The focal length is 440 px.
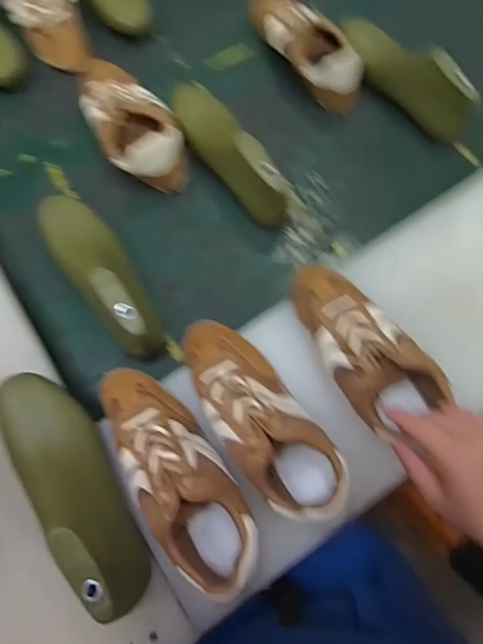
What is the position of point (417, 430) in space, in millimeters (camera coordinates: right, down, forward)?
(142, 88, 352)

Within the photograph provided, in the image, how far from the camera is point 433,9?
2.485 ft

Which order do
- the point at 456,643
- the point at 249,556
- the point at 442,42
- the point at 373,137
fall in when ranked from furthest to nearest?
1. the point at 442,42
2. the point at 373,137
3. the point at 456,643
4. the point at 249,556

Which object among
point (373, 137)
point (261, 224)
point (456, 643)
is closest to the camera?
point (456, 643)

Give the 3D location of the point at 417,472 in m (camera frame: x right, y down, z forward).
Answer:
(0.144, 0.123, 0.355)

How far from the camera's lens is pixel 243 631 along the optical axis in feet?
1.639

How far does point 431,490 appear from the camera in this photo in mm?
343

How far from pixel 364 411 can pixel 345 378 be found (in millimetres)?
41

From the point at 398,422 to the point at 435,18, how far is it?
756 mm

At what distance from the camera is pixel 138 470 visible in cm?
43.8

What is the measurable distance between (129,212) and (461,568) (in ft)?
1.959

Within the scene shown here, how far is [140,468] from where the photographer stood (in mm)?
436

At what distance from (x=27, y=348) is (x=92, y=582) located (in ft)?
0.963

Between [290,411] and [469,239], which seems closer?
[290,411]

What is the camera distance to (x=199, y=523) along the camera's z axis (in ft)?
1.521

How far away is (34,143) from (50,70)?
133mm

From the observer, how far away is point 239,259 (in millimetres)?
615

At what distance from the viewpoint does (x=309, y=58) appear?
25.70 inches

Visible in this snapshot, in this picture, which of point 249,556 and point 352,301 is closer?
point 249,556

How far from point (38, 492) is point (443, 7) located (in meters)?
0.946

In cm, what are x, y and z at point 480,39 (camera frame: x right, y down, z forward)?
(39.6, -46.8, 72.2)

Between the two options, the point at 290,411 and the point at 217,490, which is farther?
the point at 290,411

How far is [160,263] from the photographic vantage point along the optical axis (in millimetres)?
646
